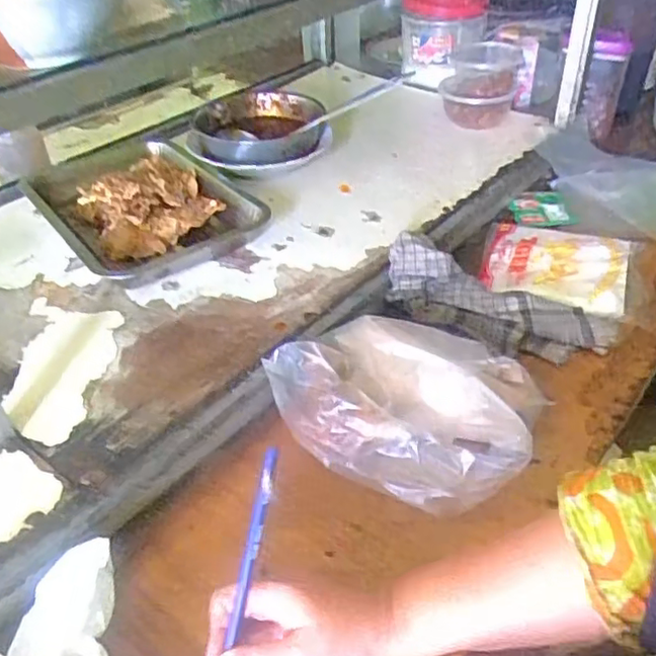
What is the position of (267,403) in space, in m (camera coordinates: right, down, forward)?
(-0.052, 0.065, 0.560)

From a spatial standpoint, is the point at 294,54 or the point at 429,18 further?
the point at 294,54

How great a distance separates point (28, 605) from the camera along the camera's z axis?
0.442 m

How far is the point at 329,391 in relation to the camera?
20.74 inches

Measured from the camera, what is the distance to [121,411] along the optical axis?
547mm

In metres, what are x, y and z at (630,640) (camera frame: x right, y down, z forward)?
(0.169, 0.175, 0.364)

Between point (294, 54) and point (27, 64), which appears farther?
point (294, 54)

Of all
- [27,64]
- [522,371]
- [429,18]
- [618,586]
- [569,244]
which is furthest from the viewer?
[429,18]

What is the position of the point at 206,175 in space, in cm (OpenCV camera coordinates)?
(-15.0, -18.8, 80.1)

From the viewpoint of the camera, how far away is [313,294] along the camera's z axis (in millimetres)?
667

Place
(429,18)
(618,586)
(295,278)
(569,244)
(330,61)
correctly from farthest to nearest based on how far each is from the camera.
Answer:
(330,61), (429,18), (569,244), (295,278), (618,586)

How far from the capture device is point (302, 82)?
1.101m

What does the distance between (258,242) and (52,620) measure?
1.413ft

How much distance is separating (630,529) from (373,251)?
422 mm

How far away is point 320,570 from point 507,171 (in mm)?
594

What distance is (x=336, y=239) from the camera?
2.477ft

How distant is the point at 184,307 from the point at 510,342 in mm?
329

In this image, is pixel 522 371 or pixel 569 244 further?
pixel 569 244

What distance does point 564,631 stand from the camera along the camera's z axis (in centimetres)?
38.6

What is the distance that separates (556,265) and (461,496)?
0.332 m

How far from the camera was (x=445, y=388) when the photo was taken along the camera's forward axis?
0.553m

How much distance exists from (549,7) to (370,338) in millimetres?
912

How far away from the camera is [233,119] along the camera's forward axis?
0.924 meters
